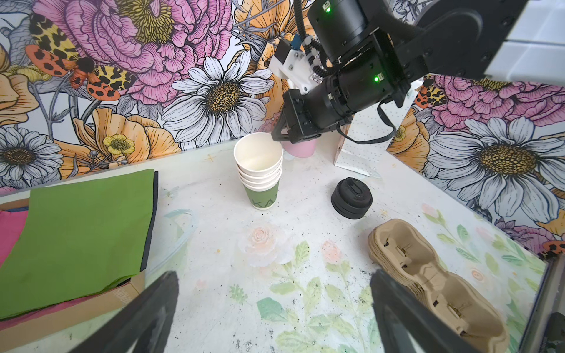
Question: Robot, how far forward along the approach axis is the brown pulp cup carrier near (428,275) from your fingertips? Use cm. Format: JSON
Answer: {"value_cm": 16.2}

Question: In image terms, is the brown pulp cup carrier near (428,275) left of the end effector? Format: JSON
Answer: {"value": false}

